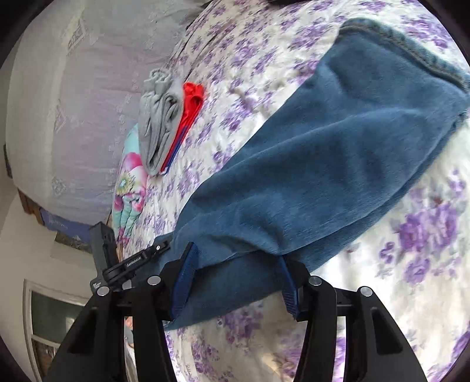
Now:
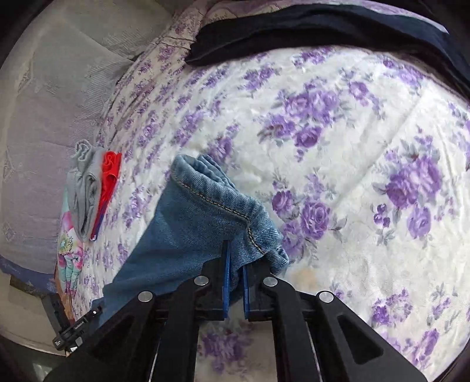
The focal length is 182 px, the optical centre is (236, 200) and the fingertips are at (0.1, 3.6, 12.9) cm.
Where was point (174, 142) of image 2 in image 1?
[294, 47]
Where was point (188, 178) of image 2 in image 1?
[372, 23]
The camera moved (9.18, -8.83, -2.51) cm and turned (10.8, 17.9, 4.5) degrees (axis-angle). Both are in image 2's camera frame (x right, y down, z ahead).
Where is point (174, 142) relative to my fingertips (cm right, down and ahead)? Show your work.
Same point in image 1: (294, 47)
Lens distortion: too large to triangulate
Estimated depth ≈ 23.7 cm
Right of the camera ≈ -8.8 cm
Down from the camera ≈ -8.3 cm
From the fingertips = (right, down, depth) − fingertips = (-8.8, -8.3, 23.7) − (0.1, 3.6, 12.9) = (-8.9, -11.9, 10.8) cm
Between the fingers? no
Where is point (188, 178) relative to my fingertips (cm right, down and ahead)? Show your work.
Same point in image 1: (372, 23)
Lens distortion: too large to triangulate
Estimated depth ≈ 11.6 cm
Right of the camera = (x − centre x) × depth / focal length = (188 − 236) × 11.6 / 182 = -3.1 cm
Down from the camera = (y − centre y) × depth / focal length = (178 − 200) × 11.6 / 182 = -1.4 cm
From the fingertips = (right, down, depth) − fingertips = (-3.1, -1.4, 11.6) − (0.1, 3.6, 12.9) = (-3.2, -5.0, -1.3) cm
Between the fingers? no
